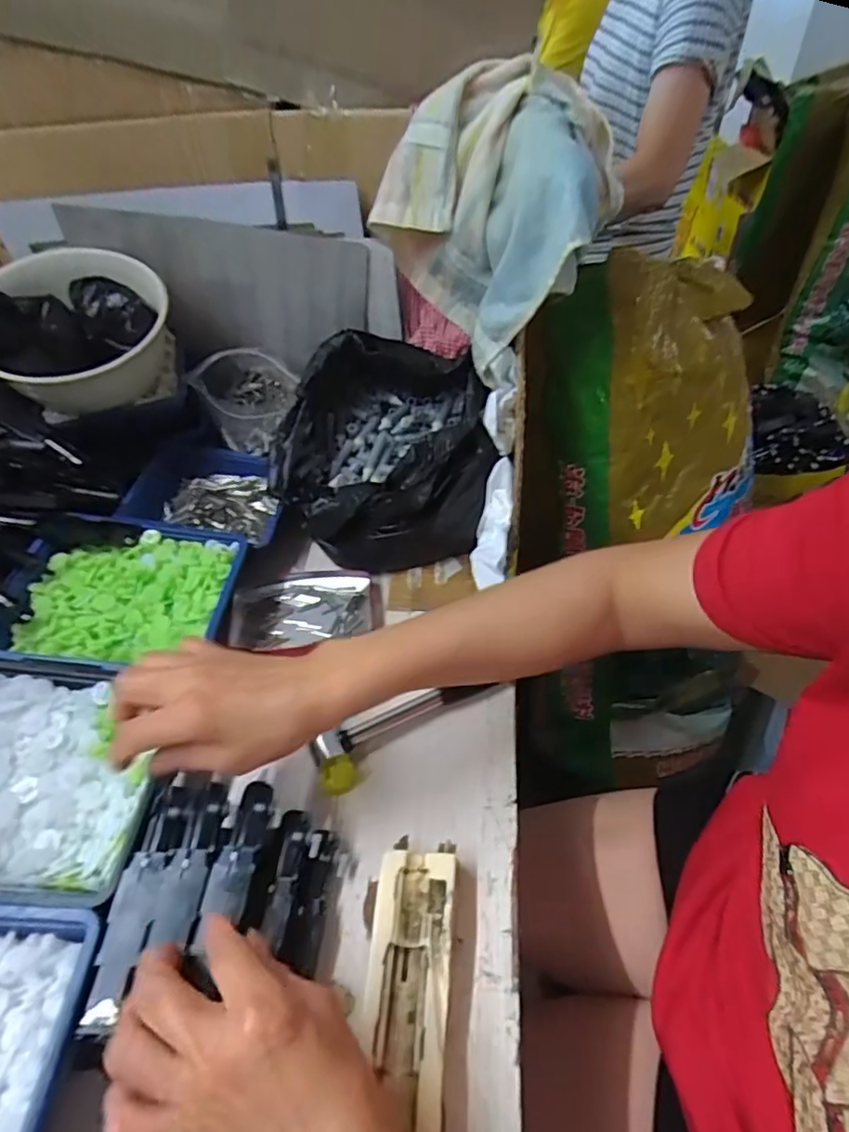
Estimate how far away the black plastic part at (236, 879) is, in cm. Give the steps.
Endpoints: (253, 781), (201, 951)
True size ≈ 10.0 cm
Size in the image = √((253 − 201)² + (951 − 781)²) = 178 px
Focal length ≈ 590 px
Depth = focal length × true size ÷ size in the image = 590 × 10.0 ÷ 178 = 33.1 cm
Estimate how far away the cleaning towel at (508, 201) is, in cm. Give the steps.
Endpoints: (576, 81), (423, 299)
True size ≈ 22.5 cm
Size in the image = √((576 − 423)² + (299 − 81)²) = 266 px
Depth = focal length × true size ÷ size in the image = 590 × 22.5 ÷ 266 = 49.9 cm
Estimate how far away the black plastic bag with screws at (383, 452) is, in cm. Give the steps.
Endpoints: (371, 333), (371, 574)
True size ≈ 22.9 cm
Size in the image = 574 − 333 = 241 px
Depth = focal length × true size ÷ size in the image = 590 × 22.9 ÷ 241 = 56.1 cm
